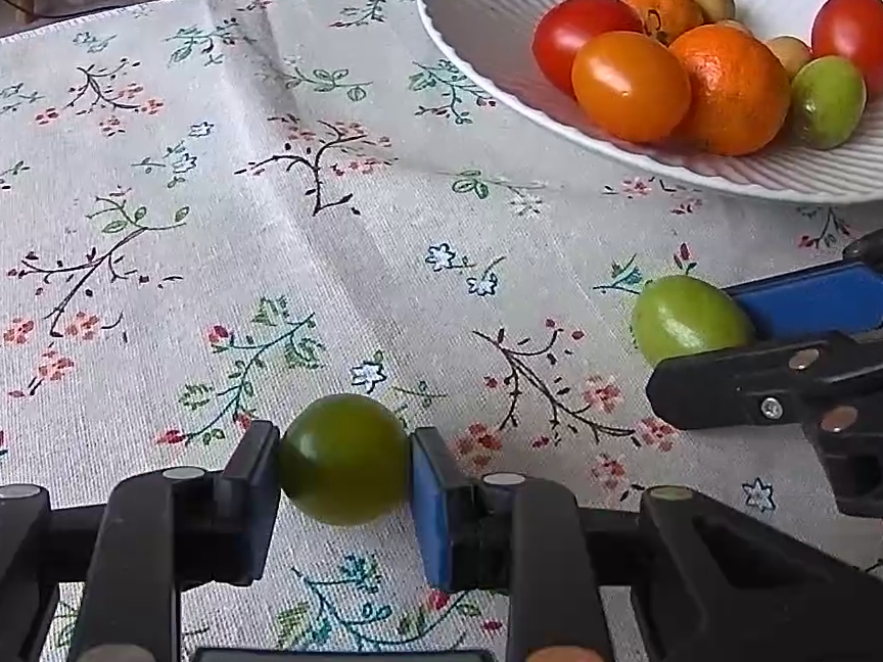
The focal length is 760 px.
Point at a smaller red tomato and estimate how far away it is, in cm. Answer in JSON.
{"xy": [583, 18], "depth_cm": 22.1}
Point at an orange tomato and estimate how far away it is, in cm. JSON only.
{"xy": [629, 83], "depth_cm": 19.3}
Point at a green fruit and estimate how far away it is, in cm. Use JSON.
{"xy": [344, 452], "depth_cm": 14.7}
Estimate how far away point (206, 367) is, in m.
0.194
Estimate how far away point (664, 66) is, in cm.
19.3
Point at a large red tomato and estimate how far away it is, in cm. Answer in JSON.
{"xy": [855, 28], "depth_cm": 21.3}
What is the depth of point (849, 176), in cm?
18.7
